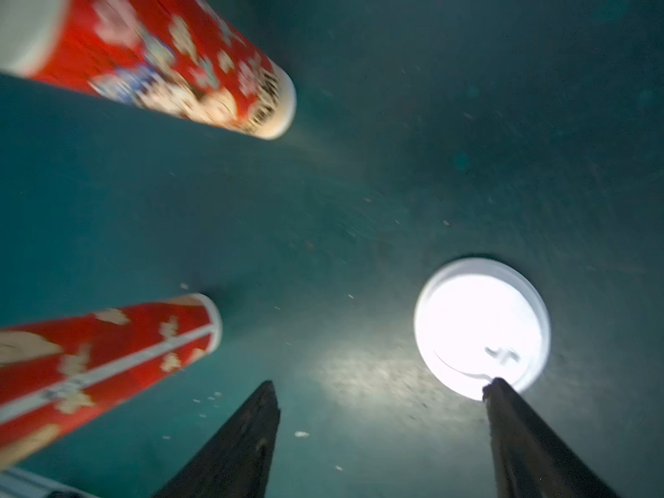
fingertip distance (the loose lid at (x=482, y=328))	0.119 metres
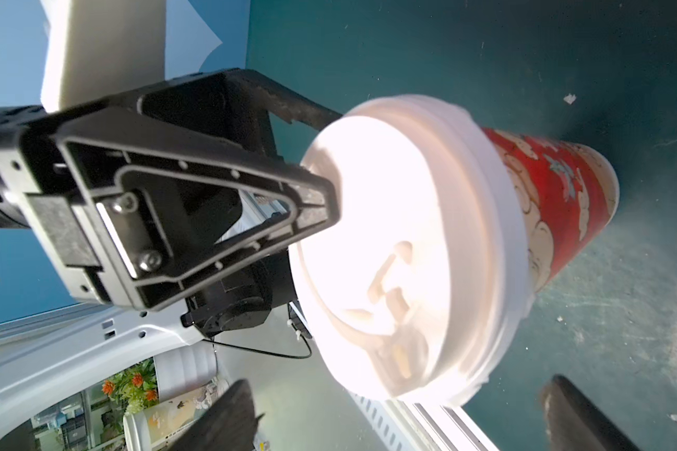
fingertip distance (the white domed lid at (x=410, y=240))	0.043 metres
